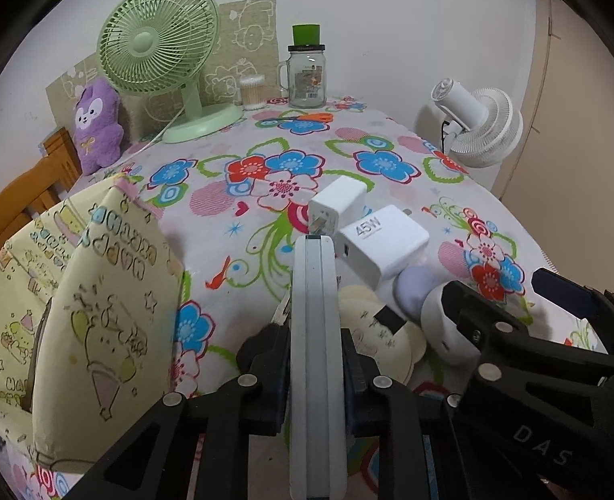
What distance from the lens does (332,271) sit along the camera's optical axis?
11.5cm

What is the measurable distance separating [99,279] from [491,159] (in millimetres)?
776

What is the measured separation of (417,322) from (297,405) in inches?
4.24

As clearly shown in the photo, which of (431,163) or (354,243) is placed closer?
(354,243)

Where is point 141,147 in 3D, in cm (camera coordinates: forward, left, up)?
(41.2, 35.6, 22.9)

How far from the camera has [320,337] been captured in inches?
3.63

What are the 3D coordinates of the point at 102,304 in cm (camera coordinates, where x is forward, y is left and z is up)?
(7.8, 9.0, -2.1)

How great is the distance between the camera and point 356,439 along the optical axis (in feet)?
0.339

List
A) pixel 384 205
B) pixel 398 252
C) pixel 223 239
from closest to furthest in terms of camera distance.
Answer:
pixel 398 252 < pixel 223 239 < pixel 384 205

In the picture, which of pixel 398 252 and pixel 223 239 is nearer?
pixel 398 252

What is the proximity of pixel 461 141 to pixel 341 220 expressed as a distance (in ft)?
2.137

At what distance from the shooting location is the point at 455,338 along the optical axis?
11.7 cm

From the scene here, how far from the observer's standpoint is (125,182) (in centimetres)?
11.0

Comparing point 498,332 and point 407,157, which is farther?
point 407,157

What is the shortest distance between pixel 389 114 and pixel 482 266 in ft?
2.145

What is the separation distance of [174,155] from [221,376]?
36.2cm

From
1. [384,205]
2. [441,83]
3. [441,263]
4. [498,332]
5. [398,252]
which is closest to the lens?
[498,332]

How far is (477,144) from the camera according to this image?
1.695ft

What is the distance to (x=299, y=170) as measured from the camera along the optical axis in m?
0.274

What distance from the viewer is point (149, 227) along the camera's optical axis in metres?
0.133

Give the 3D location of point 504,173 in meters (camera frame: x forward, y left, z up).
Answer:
(0.887, -0.971, 0.404)

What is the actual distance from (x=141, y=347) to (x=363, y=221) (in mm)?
164

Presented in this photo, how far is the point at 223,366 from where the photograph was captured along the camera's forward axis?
0.135 metres
